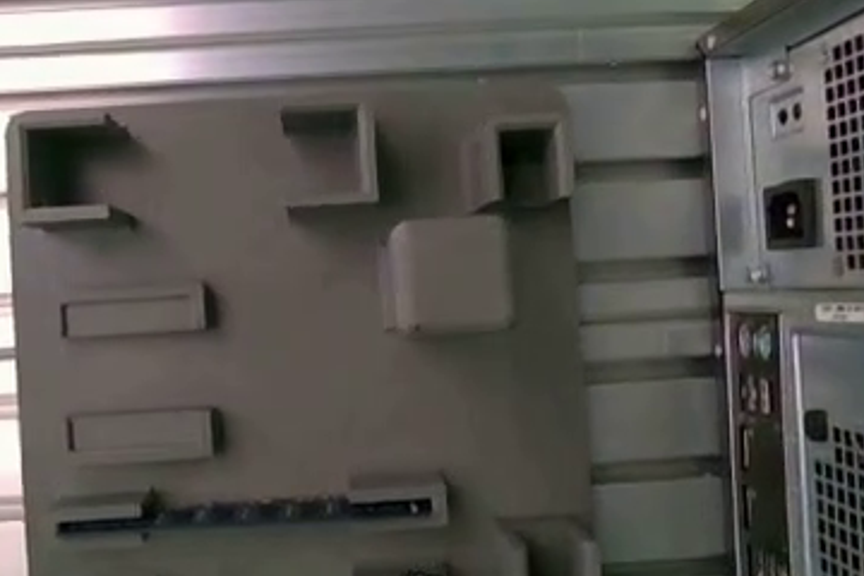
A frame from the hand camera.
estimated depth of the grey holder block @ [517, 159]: 35.8 cm
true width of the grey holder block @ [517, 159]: 4.0 cm
